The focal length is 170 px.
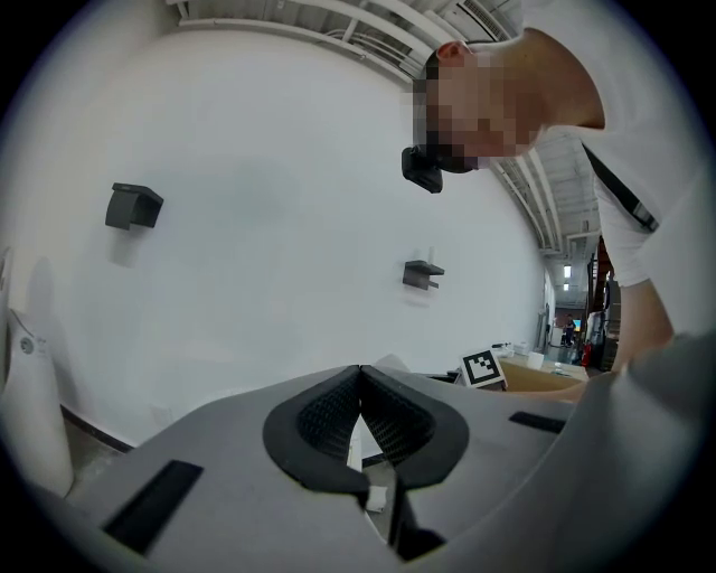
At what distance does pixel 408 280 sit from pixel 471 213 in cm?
91.9

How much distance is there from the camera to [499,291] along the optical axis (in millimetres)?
1366

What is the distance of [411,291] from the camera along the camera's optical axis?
0.811 meters

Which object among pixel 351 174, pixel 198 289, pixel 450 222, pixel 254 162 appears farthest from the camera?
pixel 450 222

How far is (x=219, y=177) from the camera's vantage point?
45.0cm

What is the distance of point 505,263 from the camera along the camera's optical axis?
1458mm

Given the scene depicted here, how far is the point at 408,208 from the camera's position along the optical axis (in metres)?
0.818

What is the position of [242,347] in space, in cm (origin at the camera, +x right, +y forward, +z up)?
(-38.5, 48.9, -21.5)

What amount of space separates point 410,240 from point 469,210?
770 mm

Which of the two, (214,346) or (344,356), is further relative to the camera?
(344,356)

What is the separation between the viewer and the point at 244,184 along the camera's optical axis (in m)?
0.492

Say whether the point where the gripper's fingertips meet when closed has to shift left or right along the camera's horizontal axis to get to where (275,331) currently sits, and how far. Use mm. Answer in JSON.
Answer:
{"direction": "left", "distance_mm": 285}

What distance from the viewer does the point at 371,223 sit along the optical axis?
0.717m

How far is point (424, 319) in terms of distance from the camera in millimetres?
853

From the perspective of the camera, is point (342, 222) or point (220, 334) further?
point (342, 222)

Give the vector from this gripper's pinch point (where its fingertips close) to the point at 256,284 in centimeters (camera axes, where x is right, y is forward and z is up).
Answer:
(-34.0, 40.9, 5.2)

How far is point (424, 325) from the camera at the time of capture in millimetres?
855

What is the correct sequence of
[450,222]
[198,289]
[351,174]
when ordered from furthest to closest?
[450,222] > [351,174] > [198,289]

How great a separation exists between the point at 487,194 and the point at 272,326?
208.1cm

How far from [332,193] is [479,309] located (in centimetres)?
130.9

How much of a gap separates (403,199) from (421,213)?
136mm

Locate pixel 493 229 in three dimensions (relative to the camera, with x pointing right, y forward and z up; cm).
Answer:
(134.5, 133.2, 53.1)

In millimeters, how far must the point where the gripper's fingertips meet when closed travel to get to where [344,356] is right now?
591

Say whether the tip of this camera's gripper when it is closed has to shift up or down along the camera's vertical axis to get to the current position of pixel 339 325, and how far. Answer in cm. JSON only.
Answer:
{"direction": "down", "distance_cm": 10.6}

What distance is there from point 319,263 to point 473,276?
44.04 inches

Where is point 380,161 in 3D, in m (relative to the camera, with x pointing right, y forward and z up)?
(0.129, 0.751, 0.632)

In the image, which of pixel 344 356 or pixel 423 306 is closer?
pixel 344 356
